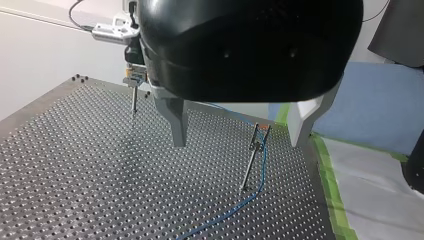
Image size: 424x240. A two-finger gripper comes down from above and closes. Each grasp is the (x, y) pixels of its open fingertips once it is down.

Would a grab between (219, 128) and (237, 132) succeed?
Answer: No

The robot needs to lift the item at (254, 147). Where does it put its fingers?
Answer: [[249, 131], [265, 144]]

